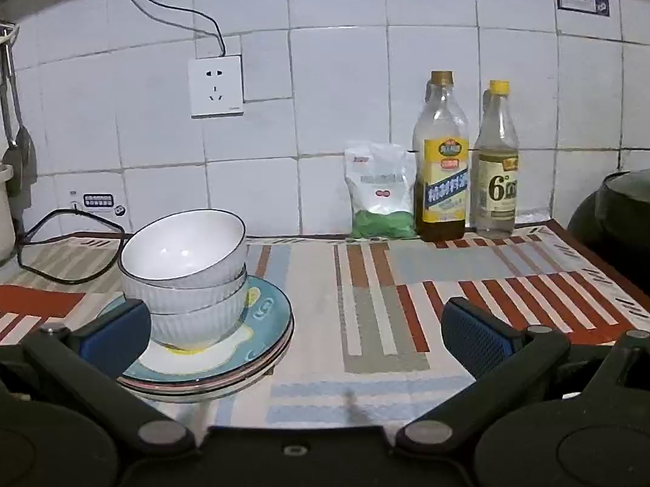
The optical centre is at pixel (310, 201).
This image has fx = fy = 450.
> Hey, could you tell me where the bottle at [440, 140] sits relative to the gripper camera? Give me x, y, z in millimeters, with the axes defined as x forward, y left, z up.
(635, -212, 89)
